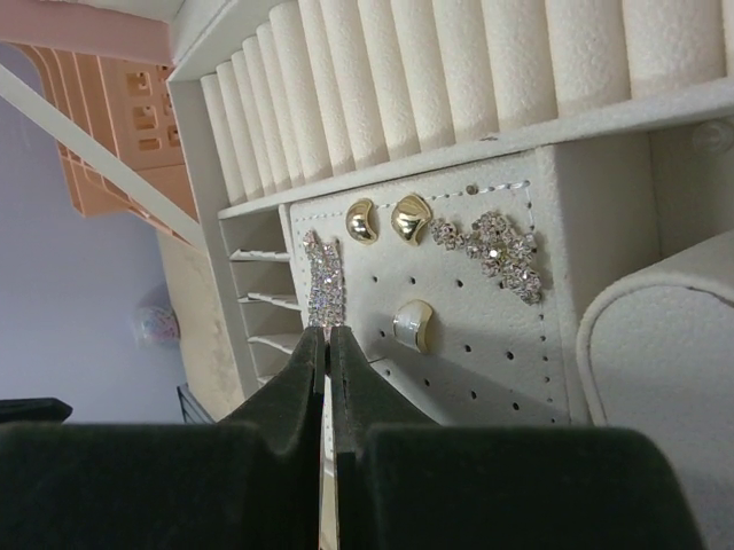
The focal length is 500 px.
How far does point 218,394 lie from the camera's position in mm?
591

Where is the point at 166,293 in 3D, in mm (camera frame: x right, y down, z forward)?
(-282, 27, 682)

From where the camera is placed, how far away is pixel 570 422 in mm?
102

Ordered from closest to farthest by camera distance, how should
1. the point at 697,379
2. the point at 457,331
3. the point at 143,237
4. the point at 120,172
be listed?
the point at 697,379 < the point at 457,331 < the point at 120,172 < the point at 143,237

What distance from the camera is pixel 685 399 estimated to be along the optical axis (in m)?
0.075

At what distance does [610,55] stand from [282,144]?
120mm

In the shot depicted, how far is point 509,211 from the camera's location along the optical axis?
0.104 meters

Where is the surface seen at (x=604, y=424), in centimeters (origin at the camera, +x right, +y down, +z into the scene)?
(4.1, 2.6, 8.8)

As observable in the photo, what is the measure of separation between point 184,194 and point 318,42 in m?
0.221

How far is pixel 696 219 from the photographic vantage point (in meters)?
0.107

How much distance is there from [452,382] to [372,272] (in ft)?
0.127

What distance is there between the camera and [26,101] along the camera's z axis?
7.14 inches

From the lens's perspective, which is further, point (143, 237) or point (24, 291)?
point (143, 237)

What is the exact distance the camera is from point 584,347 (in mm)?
86

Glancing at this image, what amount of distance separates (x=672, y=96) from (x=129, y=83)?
0.319 meters

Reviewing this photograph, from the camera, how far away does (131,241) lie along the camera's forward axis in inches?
25.18

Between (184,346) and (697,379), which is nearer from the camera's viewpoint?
(697,379)

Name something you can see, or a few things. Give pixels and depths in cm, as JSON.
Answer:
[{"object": "crystal earring", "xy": [326, 281], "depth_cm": 16.3}, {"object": "perforated earring panel", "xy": [492, 344], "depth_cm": 11.5}]
